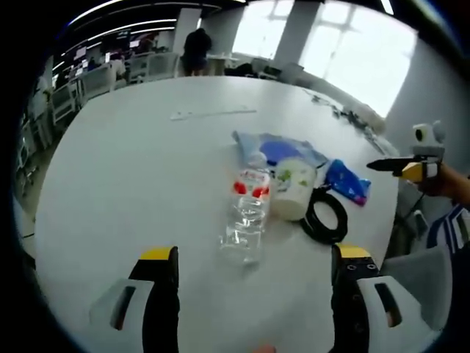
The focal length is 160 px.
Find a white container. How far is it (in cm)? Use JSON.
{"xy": [296, 176], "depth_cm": 21.9}
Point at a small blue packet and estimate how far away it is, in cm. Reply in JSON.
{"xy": [343, 180], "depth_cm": 33.3}
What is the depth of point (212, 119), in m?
0.40
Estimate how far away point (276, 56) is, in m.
2.41
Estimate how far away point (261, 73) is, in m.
2.14
